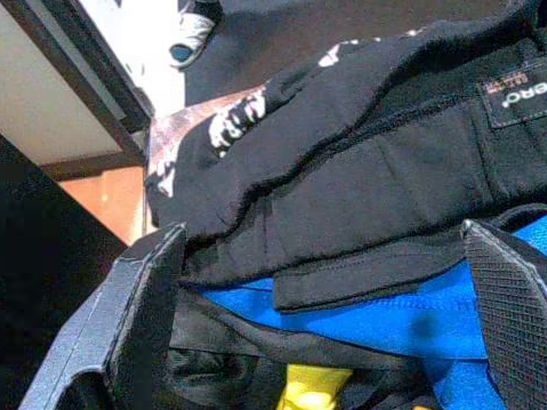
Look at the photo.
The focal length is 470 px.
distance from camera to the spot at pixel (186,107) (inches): 41.8
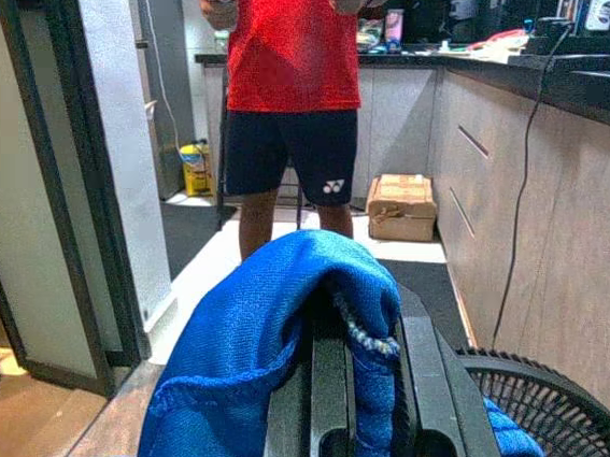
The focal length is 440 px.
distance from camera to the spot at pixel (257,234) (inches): 50.4
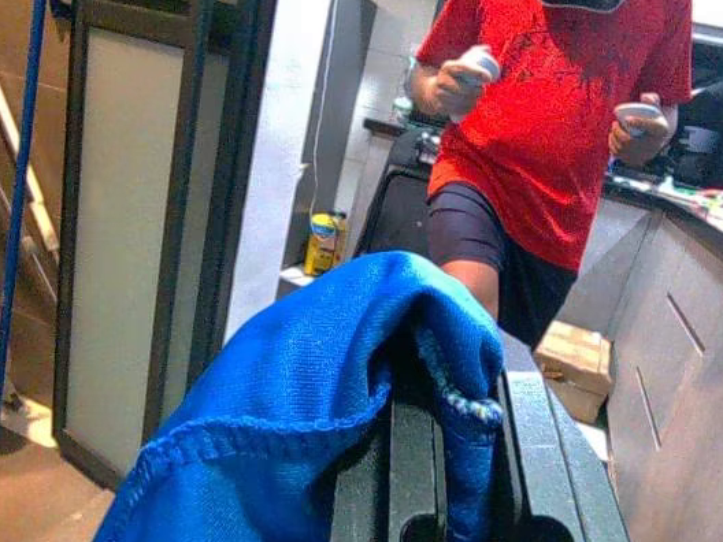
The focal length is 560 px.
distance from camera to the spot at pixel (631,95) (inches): 39.0
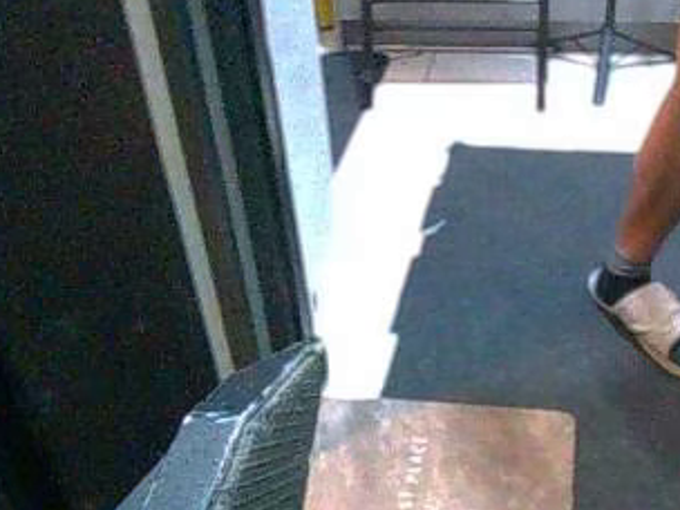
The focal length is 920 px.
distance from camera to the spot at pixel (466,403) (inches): 46.3
